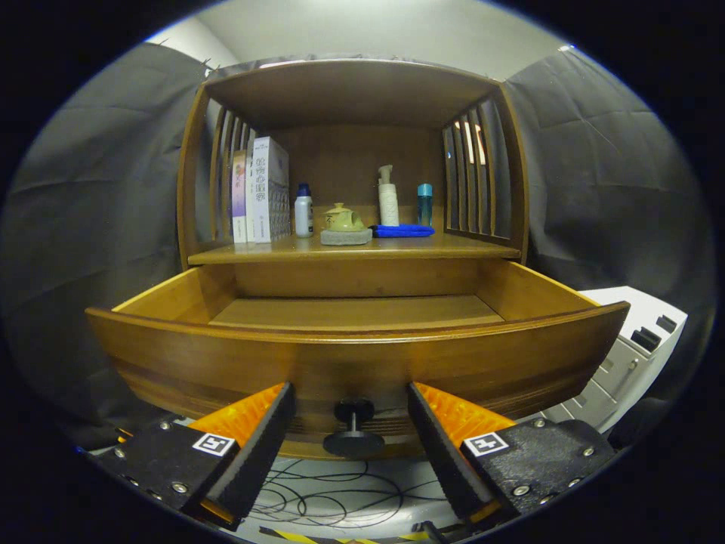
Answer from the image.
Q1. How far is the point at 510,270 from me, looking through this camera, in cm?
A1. 35.1

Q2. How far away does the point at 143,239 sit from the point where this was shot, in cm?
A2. 62.6

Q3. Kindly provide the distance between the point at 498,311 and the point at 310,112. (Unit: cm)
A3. 64.5

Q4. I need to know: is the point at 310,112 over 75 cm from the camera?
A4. no

